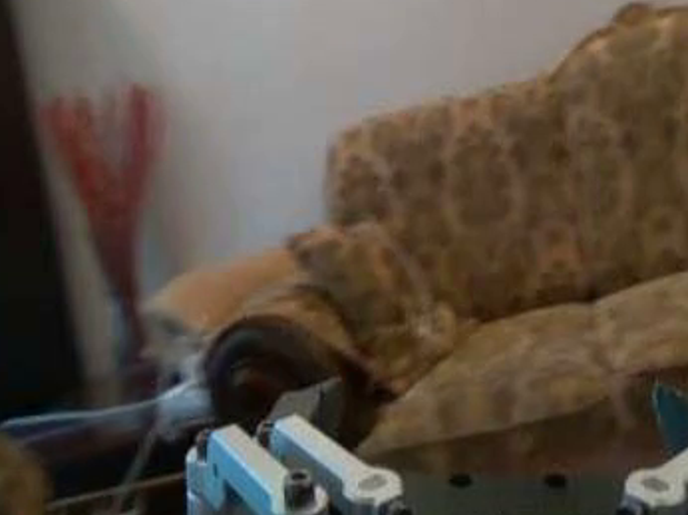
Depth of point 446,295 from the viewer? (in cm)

180.3 cm

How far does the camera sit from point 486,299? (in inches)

69.5 in

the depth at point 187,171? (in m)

2.454 m

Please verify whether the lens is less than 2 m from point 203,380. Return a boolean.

True

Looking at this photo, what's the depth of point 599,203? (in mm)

1696 mm

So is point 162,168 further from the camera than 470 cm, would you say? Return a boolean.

False

